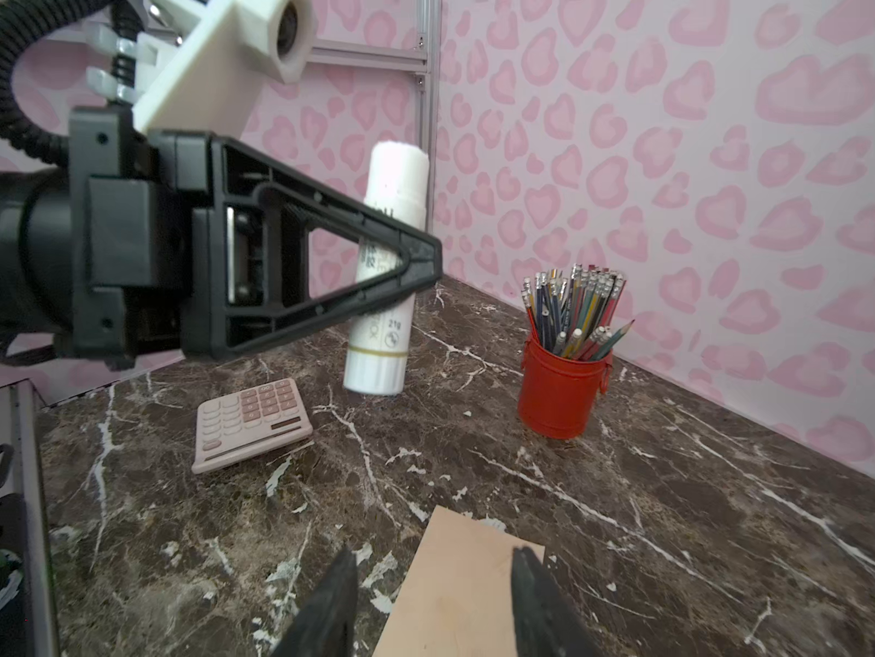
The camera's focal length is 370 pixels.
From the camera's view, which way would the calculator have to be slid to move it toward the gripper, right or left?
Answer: right
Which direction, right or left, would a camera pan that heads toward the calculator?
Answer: left
